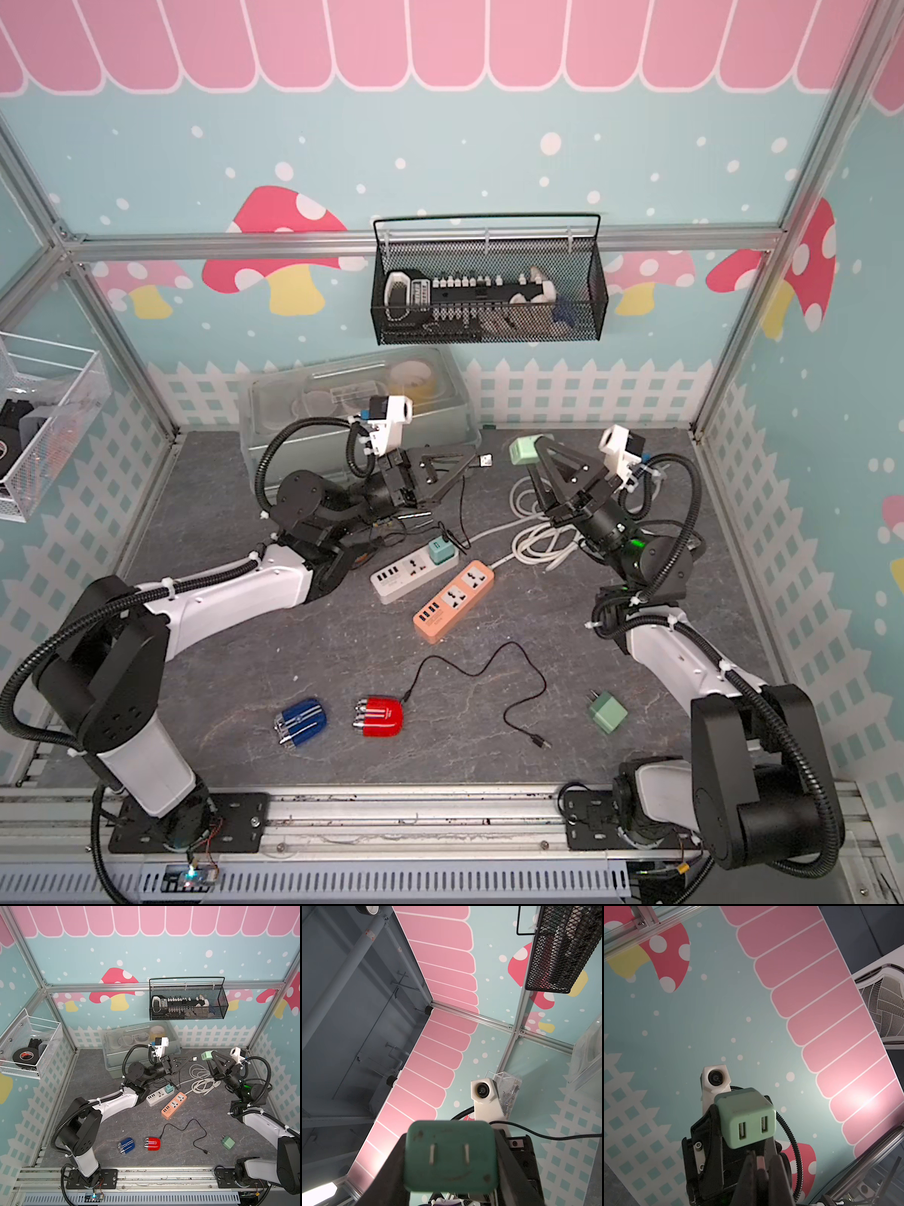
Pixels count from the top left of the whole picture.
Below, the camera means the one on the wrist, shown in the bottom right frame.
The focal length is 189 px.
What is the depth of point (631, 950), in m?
0.54
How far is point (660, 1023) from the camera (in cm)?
56.3
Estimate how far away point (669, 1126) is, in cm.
57.7
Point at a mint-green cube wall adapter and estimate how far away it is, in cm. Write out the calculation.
Location: (747, 1117)
Edge pixels: (741, 1091), (753, 1142)
Apparent size = sqrt((753 - 741)^2 + (1142 - 1091)^2) = 52 px
Real size ≈ 4.5 cm
Distance from the camera = focal length * real size / apparent size = 189 * 4.5 / 52 = 16.4 cm
